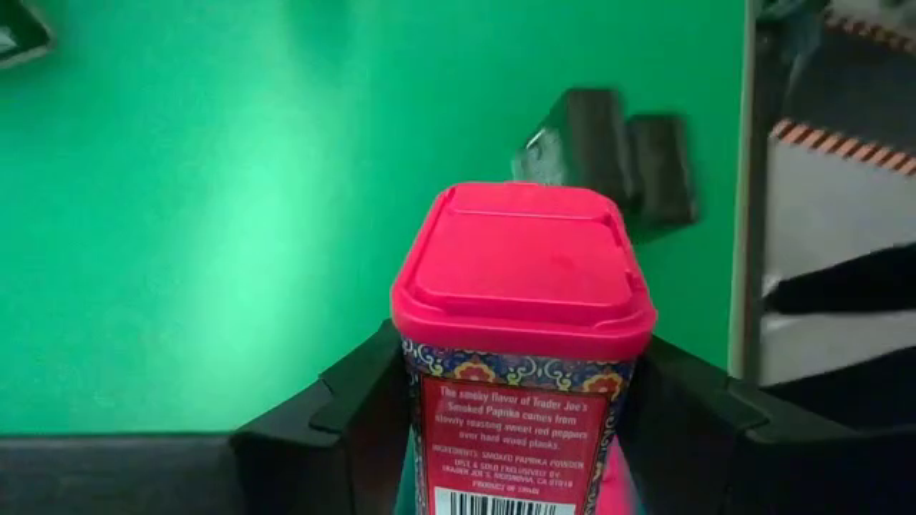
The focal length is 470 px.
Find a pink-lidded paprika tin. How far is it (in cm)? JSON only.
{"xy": [523, 308], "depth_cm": 7.8}
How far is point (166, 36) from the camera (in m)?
0.268
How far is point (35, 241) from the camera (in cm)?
23.8
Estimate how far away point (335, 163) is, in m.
0.277
